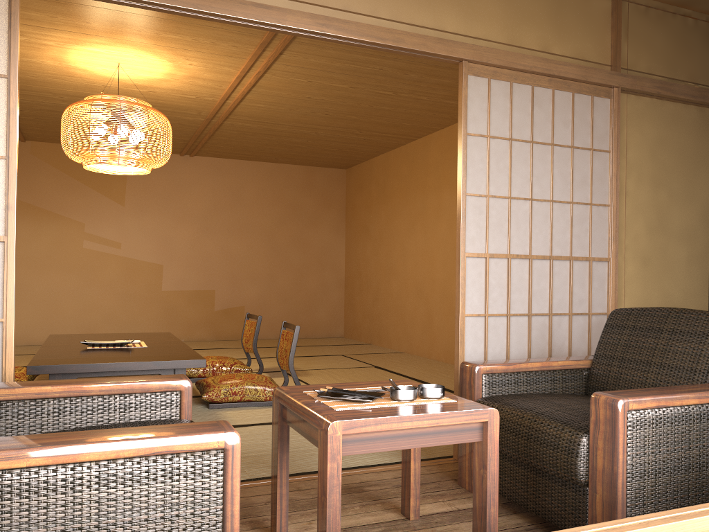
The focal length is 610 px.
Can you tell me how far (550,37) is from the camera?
3243 mm

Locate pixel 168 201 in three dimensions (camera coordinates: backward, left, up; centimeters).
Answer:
(-815, 247, 102)

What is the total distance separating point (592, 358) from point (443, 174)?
160 inches

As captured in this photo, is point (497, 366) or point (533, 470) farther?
point (497, 366)

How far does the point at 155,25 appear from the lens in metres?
4.00

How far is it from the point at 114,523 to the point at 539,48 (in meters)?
2.98

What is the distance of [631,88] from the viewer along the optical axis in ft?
11.0

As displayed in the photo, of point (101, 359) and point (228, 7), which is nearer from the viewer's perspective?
point (228, 7)

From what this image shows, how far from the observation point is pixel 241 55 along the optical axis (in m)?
4.51

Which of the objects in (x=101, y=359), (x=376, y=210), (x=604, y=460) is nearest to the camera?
(x=604, y=460)

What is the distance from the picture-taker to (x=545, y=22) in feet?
10.6

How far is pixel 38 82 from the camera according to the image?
5.20 m

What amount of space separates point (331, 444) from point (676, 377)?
1.47 meters

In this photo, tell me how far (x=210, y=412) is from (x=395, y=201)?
435cm

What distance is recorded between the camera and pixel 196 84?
5215 mm

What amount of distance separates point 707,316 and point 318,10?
205 cm

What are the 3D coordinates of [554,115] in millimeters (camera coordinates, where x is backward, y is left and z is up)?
(-4616, -1507, 1225)

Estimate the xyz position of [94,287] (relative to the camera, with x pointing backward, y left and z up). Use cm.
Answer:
(-780, 330, -12)

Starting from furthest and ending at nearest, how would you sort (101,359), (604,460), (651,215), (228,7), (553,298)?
(553,298) → (101,359) → (651,215) → (228,7) → (604,460)

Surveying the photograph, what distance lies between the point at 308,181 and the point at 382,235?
1650 millimetres

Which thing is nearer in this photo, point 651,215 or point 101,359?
point 651,215

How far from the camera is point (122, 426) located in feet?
6.21

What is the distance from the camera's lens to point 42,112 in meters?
6.18
